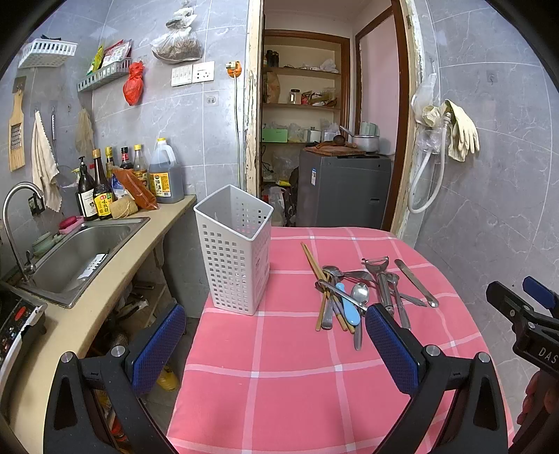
is the surface at [435, 147] more distant from the lens than the surface at [418, 228]
Reply YES or NO.
Answer:
NO
Can you tell me which is farther away, the surface at [437, 222] or the surface at [401, 208]?
Answer:
the surface at [401, 208]
Report the point-to-point distance between the surface at [401, 208] and the surface at [435, 147]. (Unit: cm)
Answer:
36.1 cm
What distance is the surface at [231, 285] from the camera at (cm)?
Answer:
29.2 cm
